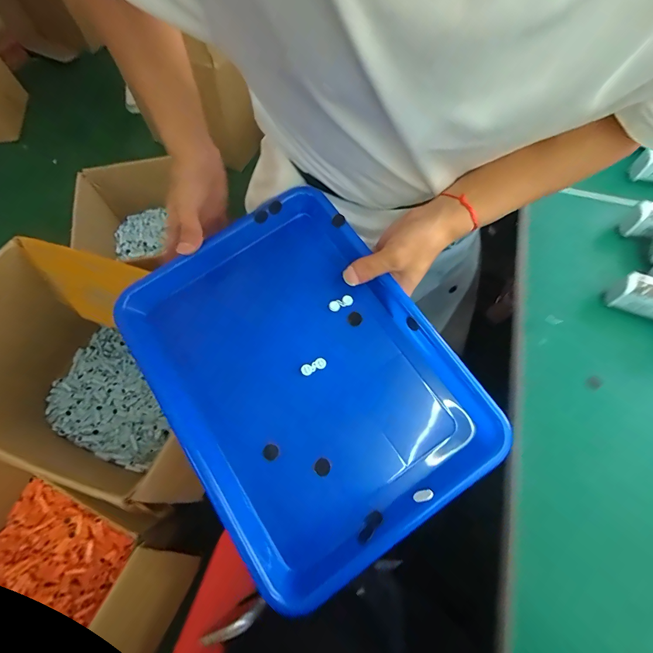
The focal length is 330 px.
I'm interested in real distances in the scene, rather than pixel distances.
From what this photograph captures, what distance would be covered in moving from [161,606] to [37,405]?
67.2 cm

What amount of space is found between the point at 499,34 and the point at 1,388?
1.175 metres

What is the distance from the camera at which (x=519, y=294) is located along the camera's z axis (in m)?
0.426

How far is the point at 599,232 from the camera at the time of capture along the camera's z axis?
0.458 meters

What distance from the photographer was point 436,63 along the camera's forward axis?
16.8 cm

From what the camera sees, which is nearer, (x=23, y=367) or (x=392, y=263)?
(x=392, y=263)

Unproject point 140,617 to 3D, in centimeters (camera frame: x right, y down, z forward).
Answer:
(-35.9, 56.2, 63.3)

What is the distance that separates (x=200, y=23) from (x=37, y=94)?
221.0 cm

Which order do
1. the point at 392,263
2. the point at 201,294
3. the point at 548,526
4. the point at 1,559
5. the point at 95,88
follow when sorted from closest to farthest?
the point at 392,263, the point at 201,294, the point at 548,526, the point at 1,559, the point at 95,88

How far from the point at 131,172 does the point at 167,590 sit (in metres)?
1.250

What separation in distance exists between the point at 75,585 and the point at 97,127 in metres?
2.077

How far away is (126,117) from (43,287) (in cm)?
148.6

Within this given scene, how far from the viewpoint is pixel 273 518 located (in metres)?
0.290

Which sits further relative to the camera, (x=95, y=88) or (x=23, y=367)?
(x=95, y=88)

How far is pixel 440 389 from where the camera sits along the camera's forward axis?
0.318 meters

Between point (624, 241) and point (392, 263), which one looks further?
point (624, 241)

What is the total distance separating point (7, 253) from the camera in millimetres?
763

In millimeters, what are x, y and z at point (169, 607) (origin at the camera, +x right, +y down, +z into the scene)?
(-325, 582, 678)

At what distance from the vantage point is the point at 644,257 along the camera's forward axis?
1.373ft

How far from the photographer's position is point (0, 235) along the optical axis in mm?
1589

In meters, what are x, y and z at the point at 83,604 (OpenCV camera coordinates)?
(-0.543, 0.622, 0.734)

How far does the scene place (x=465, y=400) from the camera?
30.6cm

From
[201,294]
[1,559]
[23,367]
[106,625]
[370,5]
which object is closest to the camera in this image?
[370,5]
